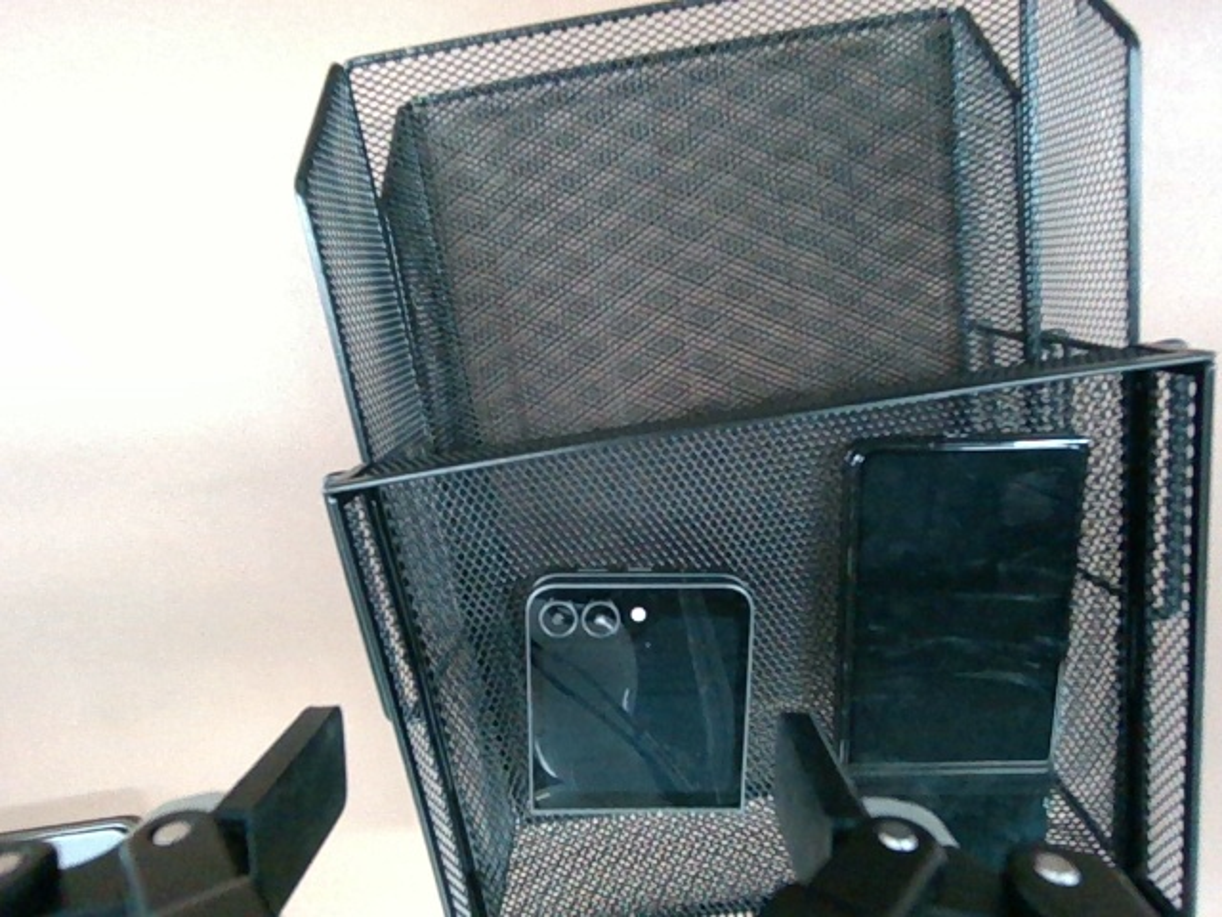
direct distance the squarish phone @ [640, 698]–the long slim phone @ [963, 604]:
11 cm
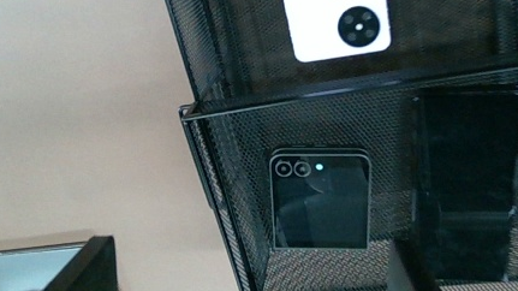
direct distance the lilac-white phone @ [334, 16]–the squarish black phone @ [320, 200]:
14 cm
